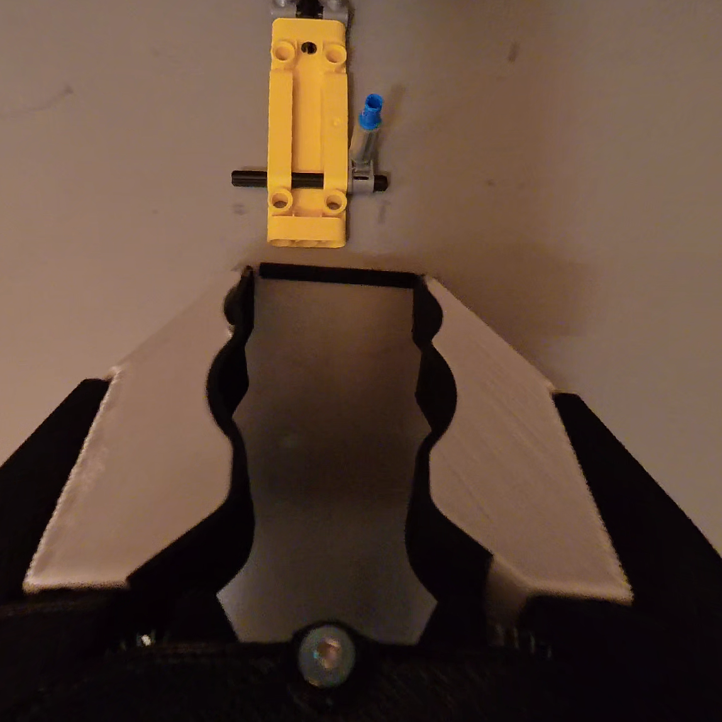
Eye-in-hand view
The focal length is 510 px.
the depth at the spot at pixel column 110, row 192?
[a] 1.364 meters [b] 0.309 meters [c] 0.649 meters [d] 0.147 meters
[d] 0.147 meters
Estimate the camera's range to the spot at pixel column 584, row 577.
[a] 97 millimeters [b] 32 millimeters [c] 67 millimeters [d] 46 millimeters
[c] 67 millimeters
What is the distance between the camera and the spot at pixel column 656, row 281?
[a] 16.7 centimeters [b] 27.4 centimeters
[a] 16.7 centimeters
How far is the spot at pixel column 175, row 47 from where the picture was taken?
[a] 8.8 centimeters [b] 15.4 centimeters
[b] 15.4 centimeters
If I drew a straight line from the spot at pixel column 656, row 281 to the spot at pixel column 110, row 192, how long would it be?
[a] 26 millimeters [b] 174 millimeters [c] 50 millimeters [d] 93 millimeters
[b] 174 millimeters
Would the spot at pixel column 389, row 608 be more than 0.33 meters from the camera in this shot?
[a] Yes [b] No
[b] No
